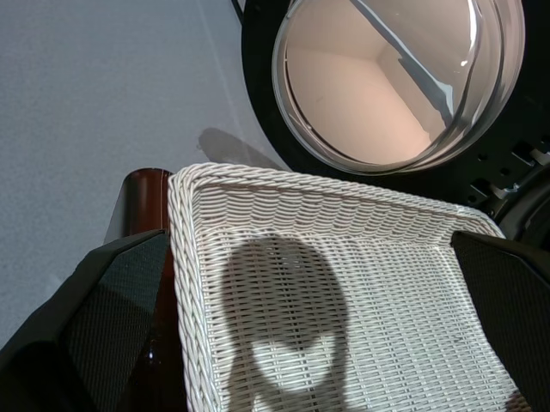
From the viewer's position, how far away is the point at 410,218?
403 millimetres

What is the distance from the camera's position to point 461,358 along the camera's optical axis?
36.3 cm

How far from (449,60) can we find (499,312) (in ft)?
1.154

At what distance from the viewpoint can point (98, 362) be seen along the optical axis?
0.070m

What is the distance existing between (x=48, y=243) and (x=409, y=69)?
2.006 feet

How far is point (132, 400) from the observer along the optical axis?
0.200 m

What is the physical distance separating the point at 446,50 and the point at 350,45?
0.349 ft

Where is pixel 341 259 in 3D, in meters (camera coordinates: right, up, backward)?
(0.071, -0.052, -0.355)

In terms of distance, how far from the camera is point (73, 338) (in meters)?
0.063

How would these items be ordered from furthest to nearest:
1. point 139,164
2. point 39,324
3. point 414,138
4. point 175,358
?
point 139,164 > point 414,138 > point 175,358 > point 39,324

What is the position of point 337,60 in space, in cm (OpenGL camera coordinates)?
(7.8, 18.4, -41.3)

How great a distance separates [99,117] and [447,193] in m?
0.734

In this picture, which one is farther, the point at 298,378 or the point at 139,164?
the point at 139,164

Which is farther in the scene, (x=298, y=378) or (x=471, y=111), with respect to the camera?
(x=471, y=111)

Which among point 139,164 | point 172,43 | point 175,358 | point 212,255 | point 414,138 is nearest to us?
point 175,358

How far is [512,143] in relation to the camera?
0.387 metres

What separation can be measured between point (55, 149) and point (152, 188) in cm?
52.1

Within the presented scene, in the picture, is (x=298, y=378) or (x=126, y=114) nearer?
(x=298, y=378)

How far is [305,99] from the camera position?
1.444 ft

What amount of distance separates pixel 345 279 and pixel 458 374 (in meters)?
0.156

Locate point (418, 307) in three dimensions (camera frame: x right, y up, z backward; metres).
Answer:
(0.161, -0.109, -0.374)

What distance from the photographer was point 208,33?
3.714ft

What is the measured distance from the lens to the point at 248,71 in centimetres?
53.6
